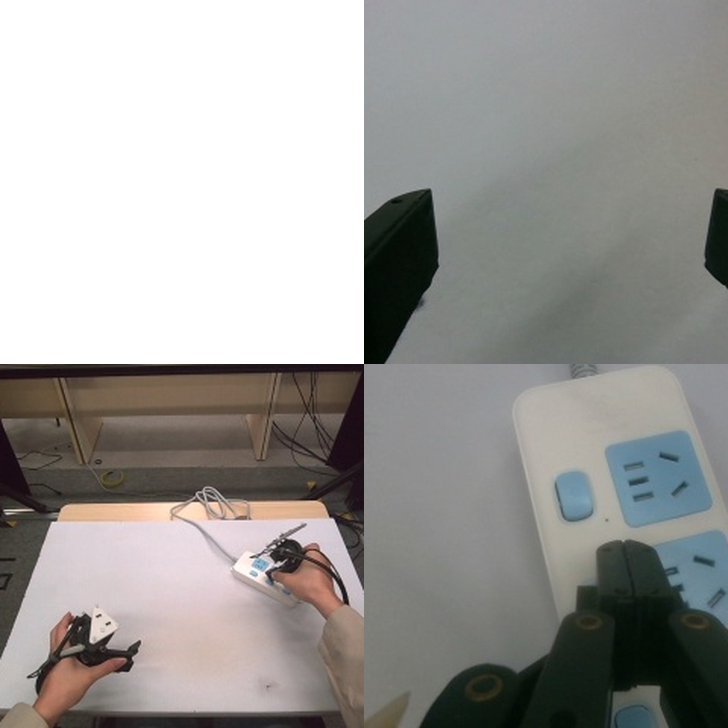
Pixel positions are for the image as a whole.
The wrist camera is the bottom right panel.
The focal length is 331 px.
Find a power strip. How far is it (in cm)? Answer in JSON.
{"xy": [637, 507], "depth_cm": 12.1}
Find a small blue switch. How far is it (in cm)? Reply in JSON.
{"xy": [572, 495], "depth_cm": 12.0}
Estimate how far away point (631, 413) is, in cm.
13.0
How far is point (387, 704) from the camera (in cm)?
13.0
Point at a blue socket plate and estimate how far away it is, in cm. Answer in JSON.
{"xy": [658, 478], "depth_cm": 12.3}
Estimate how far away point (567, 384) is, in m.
0.13
